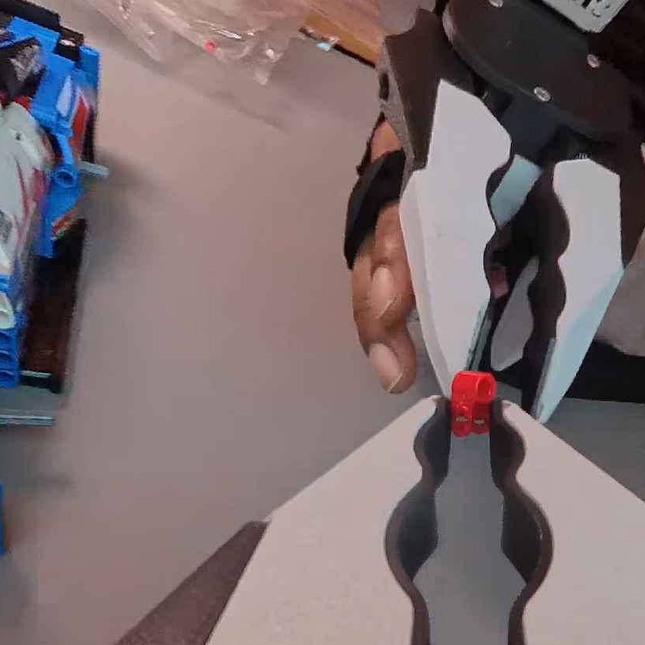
Input: How far from the camera would you say the spot at pixel (437, 118) is? Use inches. Tell me briefly.
Output: The camera is 7.7 inches from the spot at pixel (437, 118).
Input: What's the camera's distance to the spot at pixel (154, 67)? Use inches. Tell me briefly.
Output: Estimated at 18.8 inches.
Input: Say the depth of the spot at pixel (256, 498). Use inches. Tell me briefly.
Output: I'd estimate 8.6 inches.
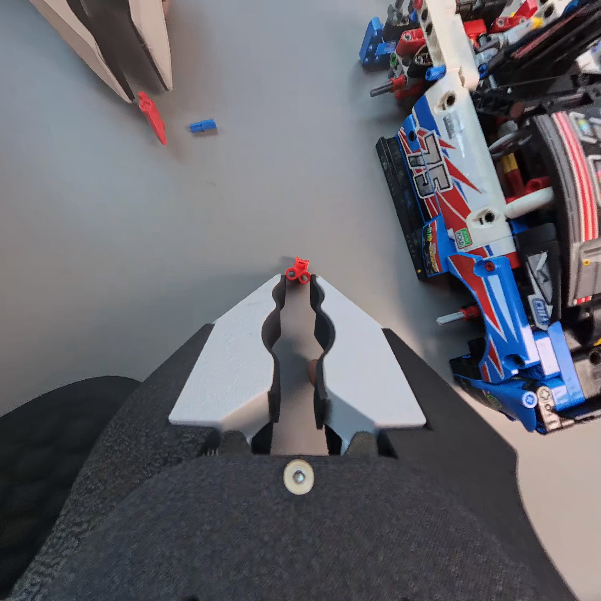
Input: How far from the camera would you say the spot at pixel (212, 420) is? Use inches. Tell me briefly.
Output: The camera is 2.5 inches from the spot at pixel (212, 420).
Input: What's the camera's distance to the spot at pixel (115, 198)? Use inches. Tell me briefly.
Output: Estimated at 6.0 inches.
Input: Say the depth of the spot at pixel (266, 286). Use inches. Tell me briefly.
Output: I'd estimate 4.7 inches.
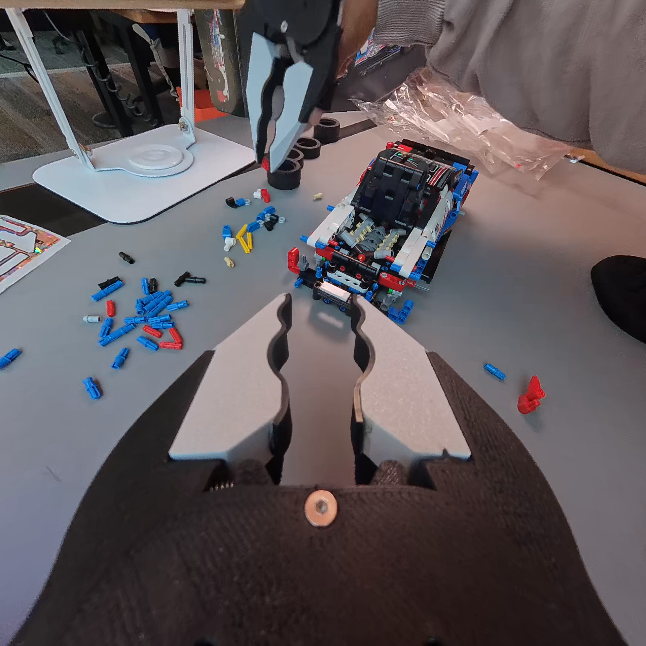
Input: How far from the camera would you say the spot at pixel (202, 442) is? Use inches. Tell me briefly.
Output: The camera is 2.6 inches from the spot at pixel (202, 442).
Input: What's the camera's distance to the spot at pixel (413, 320)? Use inches. Tell me briefly.
Output: Estimated at 9.6 inches.
Input: Say the depth of the spot at pixel (511, 102). Use inches. Tell me briefly.
Output: I'd estimate 10.8 inches.
